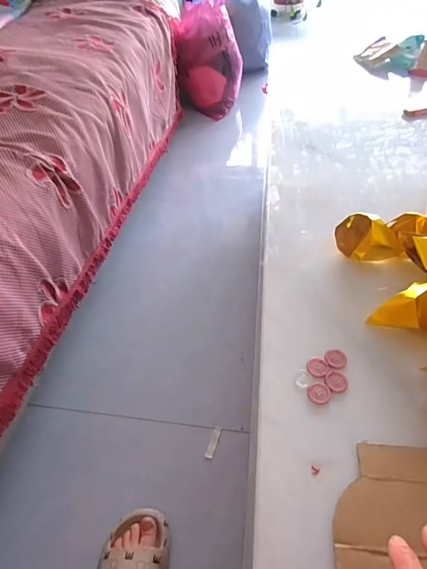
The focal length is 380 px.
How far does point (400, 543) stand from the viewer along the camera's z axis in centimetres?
26.8

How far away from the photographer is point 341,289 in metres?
0.51

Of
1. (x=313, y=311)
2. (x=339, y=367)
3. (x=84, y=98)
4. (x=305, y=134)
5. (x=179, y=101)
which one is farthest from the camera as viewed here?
(x=179, y=101)

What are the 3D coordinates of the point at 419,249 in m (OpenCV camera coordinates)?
(0.268, -0.046, 0.492)

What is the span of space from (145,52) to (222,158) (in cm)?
67.7

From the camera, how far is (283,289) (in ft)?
1.70

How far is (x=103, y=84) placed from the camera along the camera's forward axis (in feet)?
3.35

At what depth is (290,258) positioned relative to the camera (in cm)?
55.6

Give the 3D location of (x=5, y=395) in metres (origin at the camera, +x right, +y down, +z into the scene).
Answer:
(-0.369, 0.197, 0.670)

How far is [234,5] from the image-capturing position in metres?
1.67

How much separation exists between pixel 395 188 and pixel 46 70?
3.081 ft

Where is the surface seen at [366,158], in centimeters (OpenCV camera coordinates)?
(29.7, -24.4, 73.3)

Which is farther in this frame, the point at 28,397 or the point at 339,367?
the point at 28,397

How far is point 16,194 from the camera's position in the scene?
71.6 cm

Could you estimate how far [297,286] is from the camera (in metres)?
0.52

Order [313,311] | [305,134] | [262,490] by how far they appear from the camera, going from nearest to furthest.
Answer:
[262,490] < [313,311] < [305,134]

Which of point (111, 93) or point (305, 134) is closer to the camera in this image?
point (305, 134)

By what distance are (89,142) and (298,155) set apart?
0.51m

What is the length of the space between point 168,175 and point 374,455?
1440 millimetres

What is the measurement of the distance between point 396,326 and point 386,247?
0.12 meters

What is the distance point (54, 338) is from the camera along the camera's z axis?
31.59 inches

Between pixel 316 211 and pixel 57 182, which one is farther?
pixel 57 182

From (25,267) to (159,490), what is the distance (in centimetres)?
52.3
